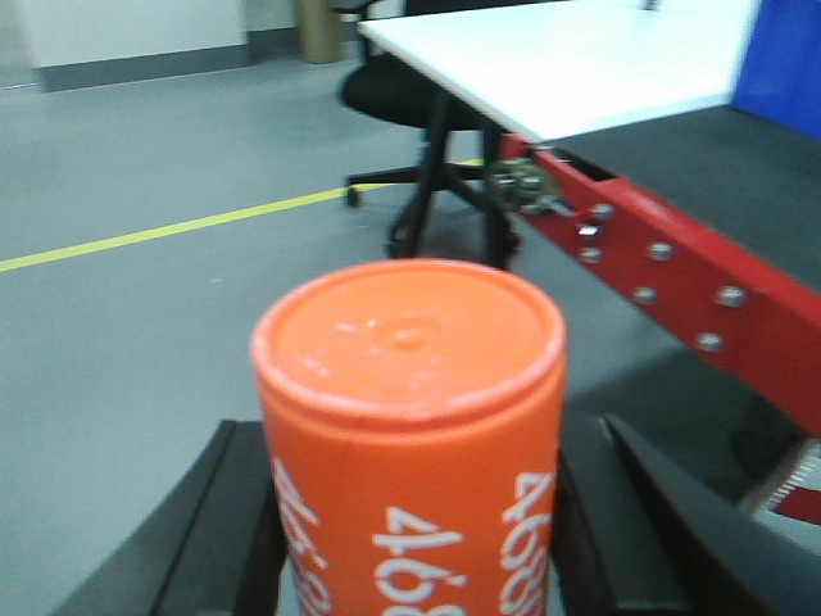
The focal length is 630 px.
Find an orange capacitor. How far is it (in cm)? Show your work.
Pixel: (412, 375)
Edge pixels: (266, 437), (557, 437)
Size in the image = 557 − 266 = 291 px
True size ≈ 3.9 cm
Depth = focal length × true size ÷ size in the image = 630 × 3.9 ÷ 291 = 8.4 cm
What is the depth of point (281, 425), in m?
0.081
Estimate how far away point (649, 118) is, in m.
0.905
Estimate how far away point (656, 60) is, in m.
1.180
